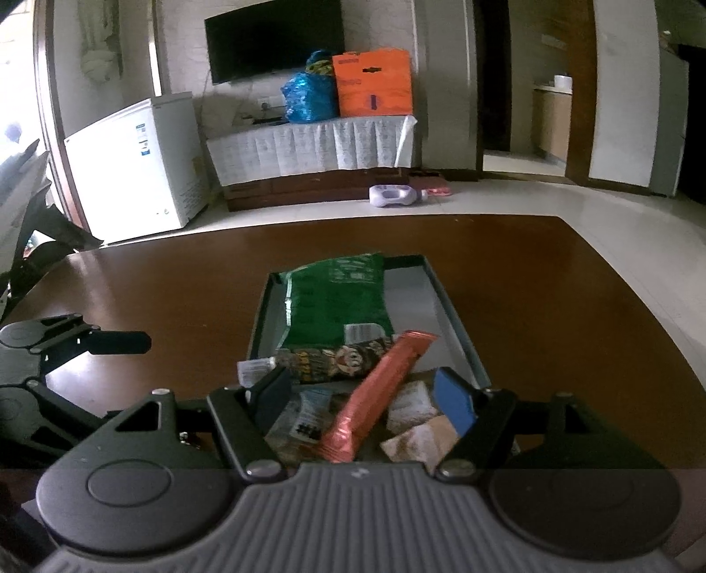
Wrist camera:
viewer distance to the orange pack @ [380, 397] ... 20.9 cm.
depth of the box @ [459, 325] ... 26.2 cm.
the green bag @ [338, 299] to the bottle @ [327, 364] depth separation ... 4.5 cm.
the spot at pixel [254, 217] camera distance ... 207.4 cm.
